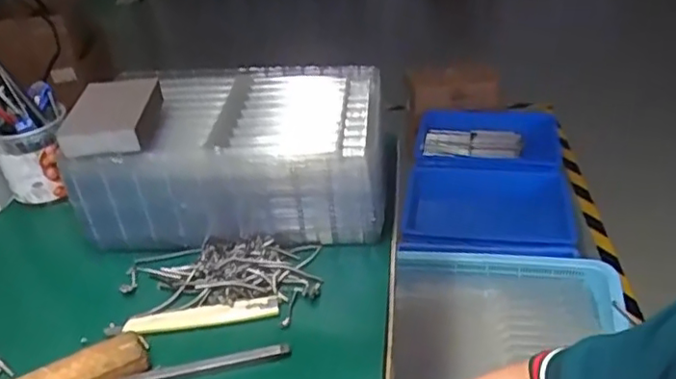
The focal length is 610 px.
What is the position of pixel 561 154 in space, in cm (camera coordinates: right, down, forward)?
(71.6, -11.2, 195.9)

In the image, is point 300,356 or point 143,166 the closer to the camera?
point 300,356

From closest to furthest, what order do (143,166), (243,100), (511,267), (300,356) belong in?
(300,356) → (143,166) → (243,100) → (511,267)

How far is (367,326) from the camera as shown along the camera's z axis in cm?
48.8

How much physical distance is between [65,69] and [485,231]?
5.037 ft

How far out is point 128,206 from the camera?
537mm

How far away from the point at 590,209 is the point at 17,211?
1513mm

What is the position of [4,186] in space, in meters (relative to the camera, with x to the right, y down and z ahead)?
(-0.342, -0.003, 0.627)

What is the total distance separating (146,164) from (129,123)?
0.04 m

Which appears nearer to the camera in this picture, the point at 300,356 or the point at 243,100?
the point at 300,356

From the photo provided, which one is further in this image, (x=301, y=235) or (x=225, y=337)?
(x=301, y=235)

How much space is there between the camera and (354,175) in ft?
1.68

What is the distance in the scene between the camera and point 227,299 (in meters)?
0.49

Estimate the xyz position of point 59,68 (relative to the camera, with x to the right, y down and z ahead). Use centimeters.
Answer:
(-96.9, -42.0, 212.7)

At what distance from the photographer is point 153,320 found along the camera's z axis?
0.49 metres

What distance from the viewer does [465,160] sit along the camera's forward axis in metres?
1.57

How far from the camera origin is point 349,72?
1.982 ft

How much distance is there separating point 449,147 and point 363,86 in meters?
1.25

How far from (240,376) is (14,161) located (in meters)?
0.34

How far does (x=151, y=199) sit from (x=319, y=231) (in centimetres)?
14.9

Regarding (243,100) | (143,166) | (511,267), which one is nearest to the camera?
(143,166)

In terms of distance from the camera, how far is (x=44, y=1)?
7.048 feet

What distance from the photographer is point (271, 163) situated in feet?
1.67
